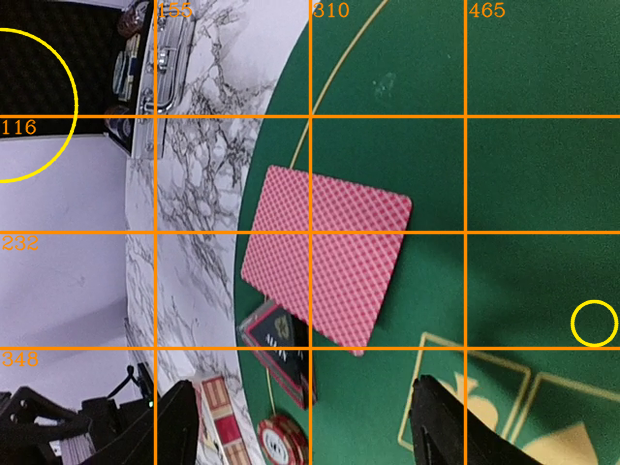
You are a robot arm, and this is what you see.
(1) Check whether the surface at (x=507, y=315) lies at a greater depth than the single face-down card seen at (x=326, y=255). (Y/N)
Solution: N.
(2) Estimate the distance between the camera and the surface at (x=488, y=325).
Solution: 9.4 centimeters.
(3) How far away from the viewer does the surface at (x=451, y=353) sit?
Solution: 10.5 centimeters.
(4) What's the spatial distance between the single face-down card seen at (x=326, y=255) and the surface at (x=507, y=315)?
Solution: 7.6 centimeters.
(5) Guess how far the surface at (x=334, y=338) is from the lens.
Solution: 13.2 centimeters.
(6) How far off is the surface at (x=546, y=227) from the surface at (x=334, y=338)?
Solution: 9.0 centimeters.
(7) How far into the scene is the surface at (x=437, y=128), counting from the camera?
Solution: 10.4 centimeters.
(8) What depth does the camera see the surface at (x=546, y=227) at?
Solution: 7.9 centimeters.
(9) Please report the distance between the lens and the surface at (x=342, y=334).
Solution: 12.9 centimeters.
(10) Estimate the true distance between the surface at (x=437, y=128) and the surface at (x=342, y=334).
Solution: 8.6 centimeters.
